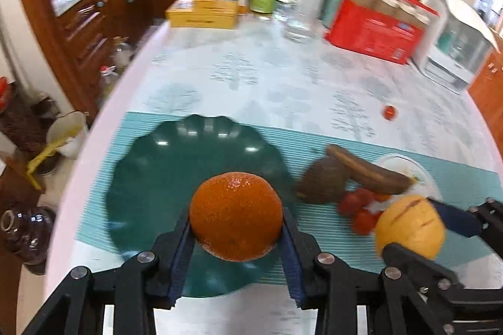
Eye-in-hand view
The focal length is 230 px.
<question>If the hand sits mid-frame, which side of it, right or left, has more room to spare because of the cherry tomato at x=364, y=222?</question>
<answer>left</answer>
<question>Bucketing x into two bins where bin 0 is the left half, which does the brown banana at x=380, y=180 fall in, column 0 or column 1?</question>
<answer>column 1</answer>
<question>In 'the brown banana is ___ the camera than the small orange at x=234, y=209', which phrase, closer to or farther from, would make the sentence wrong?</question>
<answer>closer to</answer>
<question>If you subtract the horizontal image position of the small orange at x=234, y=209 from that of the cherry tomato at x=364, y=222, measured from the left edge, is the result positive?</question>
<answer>yes</answer>
